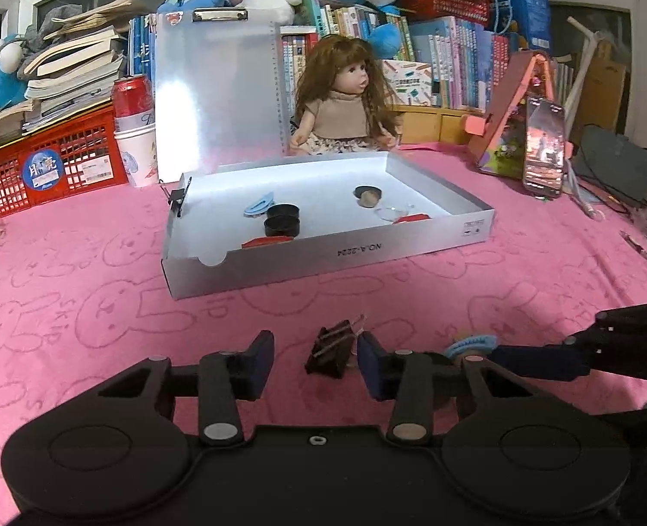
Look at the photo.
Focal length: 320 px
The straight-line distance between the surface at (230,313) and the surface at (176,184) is 13 in.
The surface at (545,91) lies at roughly 16 in from the camera.
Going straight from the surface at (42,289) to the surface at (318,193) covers 13 in.
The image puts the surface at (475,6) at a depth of 21 in.
